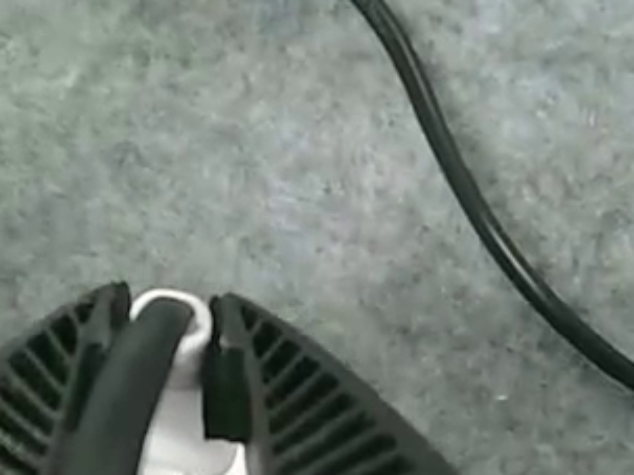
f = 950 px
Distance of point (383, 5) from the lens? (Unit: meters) 0.212 meters
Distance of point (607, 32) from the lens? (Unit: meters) 0.217 meters
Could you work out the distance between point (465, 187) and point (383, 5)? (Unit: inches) 1.8 inches
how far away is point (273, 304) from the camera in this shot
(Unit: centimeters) 20.7 centimeters
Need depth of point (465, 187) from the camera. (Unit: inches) 7.9 inches
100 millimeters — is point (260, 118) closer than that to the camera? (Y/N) N
